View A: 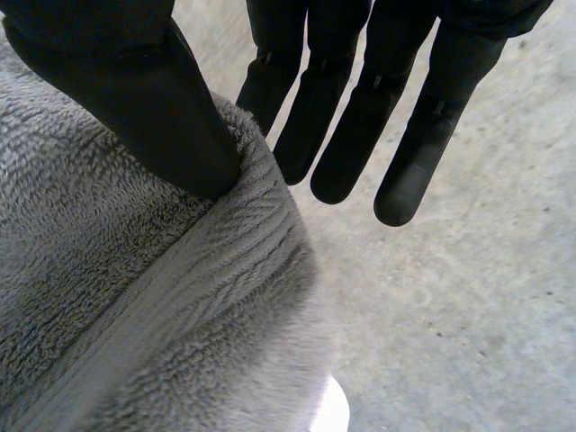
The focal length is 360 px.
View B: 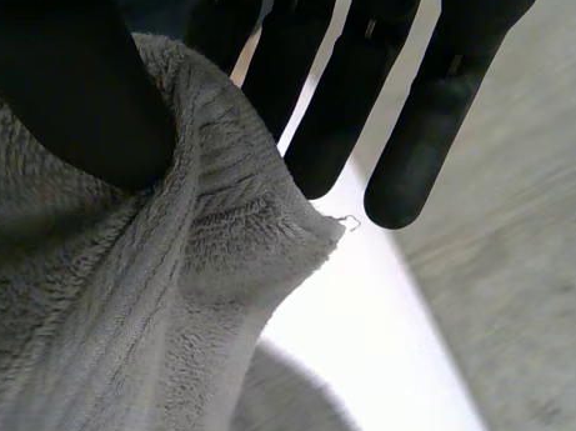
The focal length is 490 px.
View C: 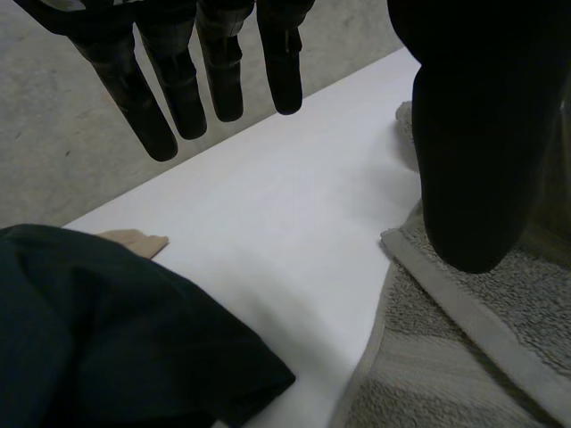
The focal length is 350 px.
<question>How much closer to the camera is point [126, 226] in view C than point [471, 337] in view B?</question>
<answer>0.129 meters</answer>
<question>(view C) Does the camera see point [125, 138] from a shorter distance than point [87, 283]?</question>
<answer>No</answer>
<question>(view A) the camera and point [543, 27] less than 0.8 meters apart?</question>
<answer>Yes</answer>
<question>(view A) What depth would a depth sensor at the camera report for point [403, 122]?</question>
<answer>About 0.577 meters</answer>
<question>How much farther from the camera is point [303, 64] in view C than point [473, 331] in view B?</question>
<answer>0.125 meters</answer>
